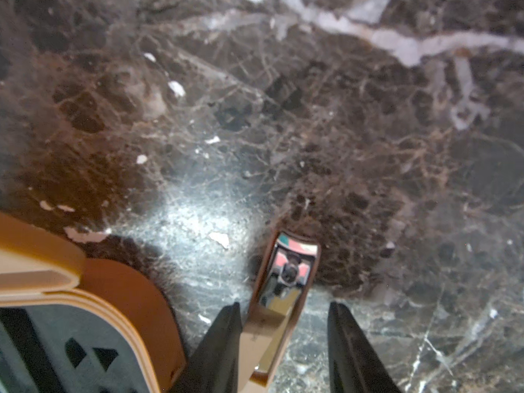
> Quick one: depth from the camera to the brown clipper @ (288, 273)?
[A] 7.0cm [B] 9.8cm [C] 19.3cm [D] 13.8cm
B
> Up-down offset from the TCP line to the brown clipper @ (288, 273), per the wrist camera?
Up: 1.1cm.
